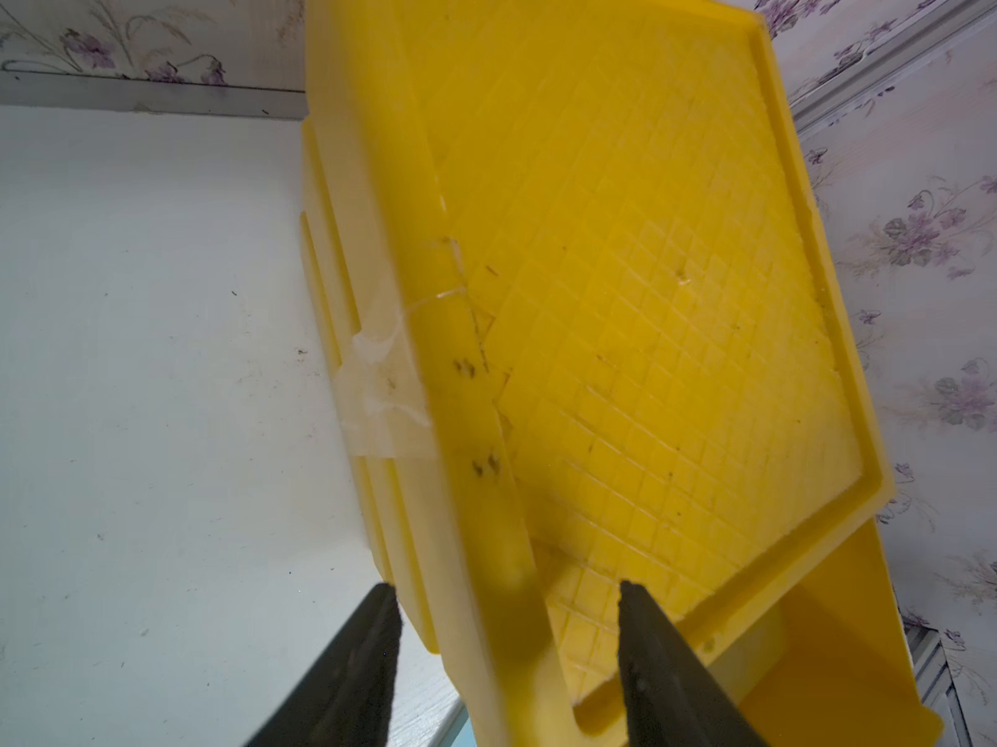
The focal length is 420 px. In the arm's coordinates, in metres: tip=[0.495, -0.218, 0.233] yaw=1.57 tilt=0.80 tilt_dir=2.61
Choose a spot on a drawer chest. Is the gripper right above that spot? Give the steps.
Drawer chest: pixel (640, 259)
Going straight down, the gripper lands at: (516, 602)
Offset right in the image ≈ 0.044 m
Offset up in the image ≈ 0.088 m
Image right, in the arm's axes = (cos(yaw), sin(yaw)) = (cos(1.57), sin(1.57)) = (0.001, 1.000)
Image up, in the arm's axes = (-sin(yaw), cos(yaw)) = (-1.000, 0.001)
Move = offset right × image right + offset up × image up = 0.044 × (0.001, 1.000) + 0.088 × (-1.000, 0.001) = (-0.088, 0.044) m
Target = tip + move = (0.495, -0.218) + (-0.088, 0.044) = (0.407, -0.174) m
Distance to move = √((-0.088)² + 0.044²) = 0.098 m
Lined up (within 0.02 m)? 0.098 ≥ 0.02, so no
